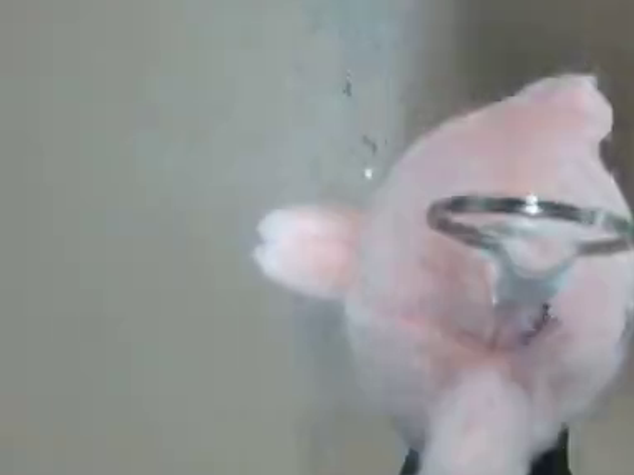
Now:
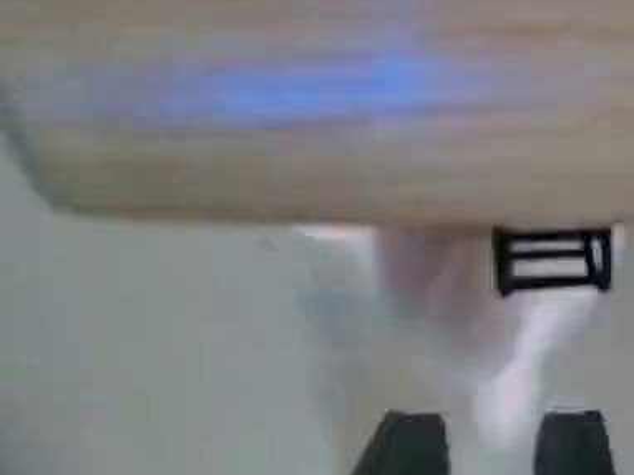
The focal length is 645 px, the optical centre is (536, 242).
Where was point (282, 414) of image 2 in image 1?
[263, 473]
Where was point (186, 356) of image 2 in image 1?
[161, 392]
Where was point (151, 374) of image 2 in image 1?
[115, 418]
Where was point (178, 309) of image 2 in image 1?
[163, 329]
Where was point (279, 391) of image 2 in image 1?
[263, 440]
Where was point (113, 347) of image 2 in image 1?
[76, 382]
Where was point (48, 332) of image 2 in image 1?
[3, 362]
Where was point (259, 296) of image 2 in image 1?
[257, 312]
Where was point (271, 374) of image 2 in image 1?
[256, 416]
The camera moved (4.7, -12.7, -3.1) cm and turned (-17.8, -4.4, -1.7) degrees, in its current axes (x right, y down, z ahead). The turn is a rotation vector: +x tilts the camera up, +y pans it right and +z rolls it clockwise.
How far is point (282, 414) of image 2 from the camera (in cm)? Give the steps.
Match in image 1: (263, 473)
Lens distortion: small
With the camera's turn undone = (263, 473) rotated by (17.8, 4.4, 1.7) degrees = (330, 253)
Shift in y = 253 - 414 = -161 px
Pixels from centre = 253 - 242 = 11 px
Depth = (focal length * move down - pixels from centre * move ahead) / shift = (645 * (-12.7) - 11 * (-3.1)) / (-161) = (-8191.5 - (-34.1)) / (-161) = -8157.4 / (-161) = 50.7 cm
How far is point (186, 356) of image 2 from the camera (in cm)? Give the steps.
Match in image 1: (161, 392)
Lens distortion: small
With the camera's turn undone = (161, 392) rotated by (17.8, 4.4, 1.7) degrees = (230, 177)
Shift in y = 177 - 356 = -179 px
Pixels from centre = 177 - 242 = -65 px
Depth = (focal length * move down - pixels from centre * move ahead) / shift = (645 * (-12.7) - (-65) * (-3.1)) / (-179) = (-8191.5 - 201.5) / (-179) = -8393 / (-179) = 46.9 cm
